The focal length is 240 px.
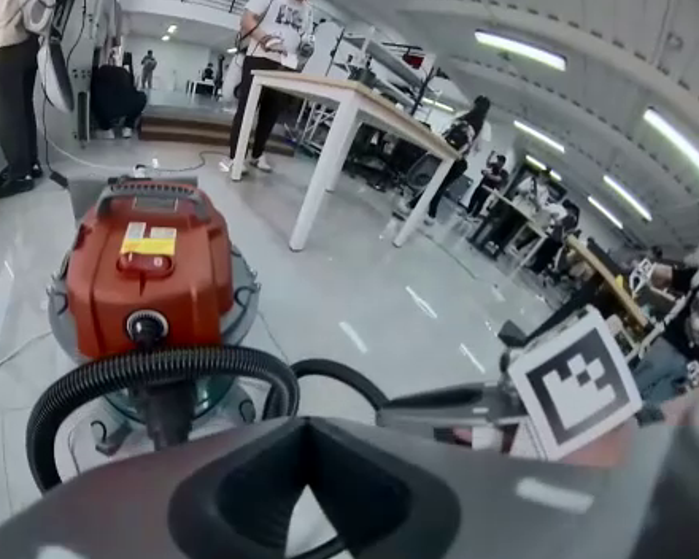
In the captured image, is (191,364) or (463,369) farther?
(463,369)

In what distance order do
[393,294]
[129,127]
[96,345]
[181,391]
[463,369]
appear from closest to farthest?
1. [96,345]
2. [181,391]
3. [463,369]
4. [393,294]
5. [129,127]

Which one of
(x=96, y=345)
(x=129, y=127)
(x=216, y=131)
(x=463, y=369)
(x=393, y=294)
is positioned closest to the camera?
(x=96, y=345)

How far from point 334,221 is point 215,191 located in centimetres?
78.2

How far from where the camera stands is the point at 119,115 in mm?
1307

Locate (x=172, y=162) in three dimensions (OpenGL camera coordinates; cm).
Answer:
(-123.3, 88.7, -136.0)

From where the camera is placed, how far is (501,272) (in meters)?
2.89

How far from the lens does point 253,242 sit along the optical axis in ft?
3.33

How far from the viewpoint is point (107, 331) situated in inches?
6.02

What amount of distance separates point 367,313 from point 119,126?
266.0cm

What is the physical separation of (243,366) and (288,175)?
2110 millimetres

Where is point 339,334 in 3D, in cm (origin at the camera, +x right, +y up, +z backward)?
(-3.3, -19.0, -82.2)

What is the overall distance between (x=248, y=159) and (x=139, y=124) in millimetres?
1264

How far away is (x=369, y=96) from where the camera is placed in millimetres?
761

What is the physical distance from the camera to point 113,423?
0.873 feet

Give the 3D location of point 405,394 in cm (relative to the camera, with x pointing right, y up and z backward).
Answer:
(19.7, -37.7, -75.5)

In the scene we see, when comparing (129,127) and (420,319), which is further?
(129,127)

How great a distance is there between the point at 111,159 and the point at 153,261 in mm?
1863

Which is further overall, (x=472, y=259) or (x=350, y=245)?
(x=472, y=259)

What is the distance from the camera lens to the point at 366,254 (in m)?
1.41

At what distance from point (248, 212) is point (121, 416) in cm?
113.6

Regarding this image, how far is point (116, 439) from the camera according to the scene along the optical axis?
0.26 metres

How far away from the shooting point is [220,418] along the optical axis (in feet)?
1.32
